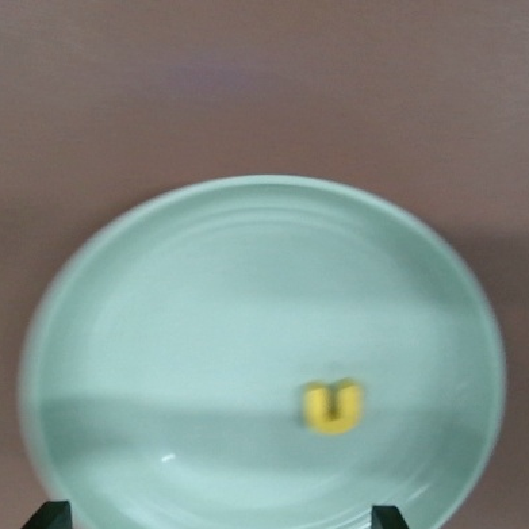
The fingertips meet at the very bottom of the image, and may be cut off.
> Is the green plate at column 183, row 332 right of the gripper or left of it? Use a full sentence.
From the hand's current position, the green plate is to the left.
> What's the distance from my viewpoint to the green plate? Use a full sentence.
The distance from the camera to the green plate is 22.6cm.
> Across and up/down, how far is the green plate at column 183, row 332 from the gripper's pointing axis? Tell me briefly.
Move the gripper 2.2cm left and 5.0cm up.
